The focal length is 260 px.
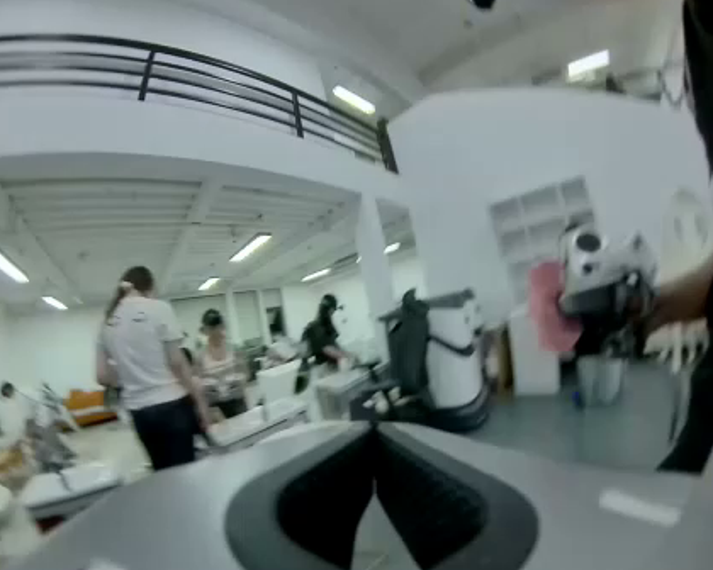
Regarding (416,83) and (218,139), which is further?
(416,83)

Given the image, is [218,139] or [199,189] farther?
[199,189]

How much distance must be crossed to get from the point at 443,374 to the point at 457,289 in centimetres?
141.6

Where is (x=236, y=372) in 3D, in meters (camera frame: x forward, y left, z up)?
(1.990, 1.012, -0.727)

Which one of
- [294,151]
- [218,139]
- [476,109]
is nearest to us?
[218,139]

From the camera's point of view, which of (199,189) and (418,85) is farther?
(418,85)

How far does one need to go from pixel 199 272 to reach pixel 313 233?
2.916 m

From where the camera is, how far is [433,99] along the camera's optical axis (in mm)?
3145

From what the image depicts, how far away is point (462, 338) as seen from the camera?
1960 millimetres

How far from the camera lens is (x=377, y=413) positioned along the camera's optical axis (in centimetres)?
172.2

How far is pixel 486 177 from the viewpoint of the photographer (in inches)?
108.71

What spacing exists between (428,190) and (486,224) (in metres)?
0.933

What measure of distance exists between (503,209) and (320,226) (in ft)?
9.086

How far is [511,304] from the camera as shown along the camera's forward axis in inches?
102.91

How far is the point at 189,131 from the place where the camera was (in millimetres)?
1596

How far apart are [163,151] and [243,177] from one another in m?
0.693

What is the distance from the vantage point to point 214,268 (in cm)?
527.7

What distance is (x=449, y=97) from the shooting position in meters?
2.995

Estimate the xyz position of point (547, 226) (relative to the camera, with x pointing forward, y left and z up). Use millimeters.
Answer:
(2270, -1991, 637)

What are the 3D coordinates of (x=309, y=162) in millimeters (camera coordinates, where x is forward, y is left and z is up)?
(2418, 470, 1228)

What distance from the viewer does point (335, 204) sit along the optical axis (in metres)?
3.790

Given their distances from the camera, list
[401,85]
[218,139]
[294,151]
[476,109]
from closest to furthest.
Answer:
[218,139], [294,151], [476,109], [401,85]

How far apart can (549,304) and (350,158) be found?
308.4 cm
